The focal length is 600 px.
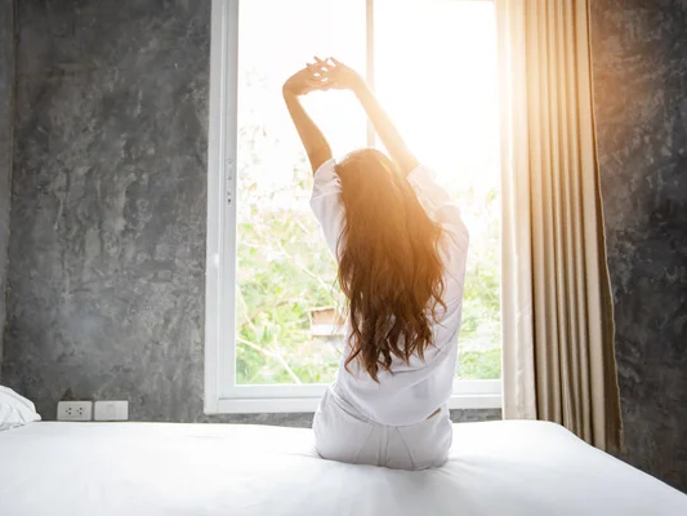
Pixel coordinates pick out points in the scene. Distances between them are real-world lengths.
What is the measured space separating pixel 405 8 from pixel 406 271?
1.75 m

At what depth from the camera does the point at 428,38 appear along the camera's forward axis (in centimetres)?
275

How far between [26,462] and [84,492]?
30 cm

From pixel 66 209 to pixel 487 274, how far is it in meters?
1.86

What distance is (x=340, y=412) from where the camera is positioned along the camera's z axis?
1.49 metres

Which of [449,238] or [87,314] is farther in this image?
[87,314]

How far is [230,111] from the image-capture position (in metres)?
2.63

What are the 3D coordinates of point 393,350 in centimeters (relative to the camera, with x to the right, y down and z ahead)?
(12, 22, 145)

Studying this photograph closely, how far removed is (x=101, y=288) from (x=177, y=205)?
1.53ft

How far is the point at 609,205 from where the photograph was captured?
2.61m

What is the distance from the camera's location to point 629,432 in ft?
8.35

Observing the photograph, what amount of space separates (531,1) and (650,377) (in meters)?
1.70

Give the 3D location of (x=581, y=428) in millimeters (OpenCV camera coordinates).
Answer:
(974, 698, 2443)

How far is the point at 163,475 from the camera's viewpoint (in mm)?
1326

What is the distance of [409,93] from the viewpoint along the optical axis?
272 cm

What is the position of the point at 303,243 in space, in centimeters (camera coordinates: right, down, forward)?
(-18, -7, 266)

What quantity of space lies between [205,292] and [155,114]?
31.0 inches

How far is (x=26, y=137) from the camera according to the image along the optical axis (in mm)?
2511

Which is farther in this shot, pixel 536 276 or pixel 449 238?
pixel 536 276

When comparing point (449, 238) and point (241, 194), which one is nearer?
point (449, 238)

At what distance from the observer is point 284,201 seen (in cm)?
267
